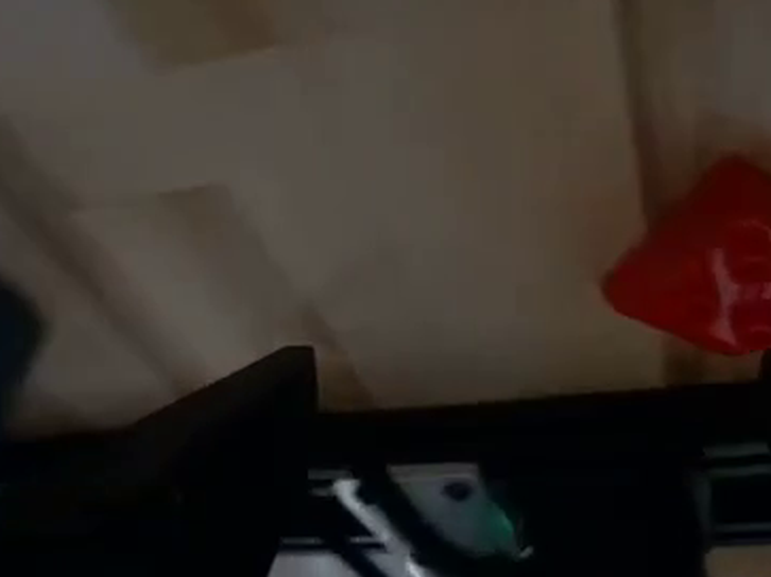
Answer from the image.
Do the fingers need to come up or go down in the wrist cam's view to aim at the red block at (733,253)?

up

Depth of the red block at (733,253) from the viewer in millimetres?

137

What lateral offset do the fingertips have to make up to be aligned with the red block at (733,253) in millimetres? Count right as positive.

+40

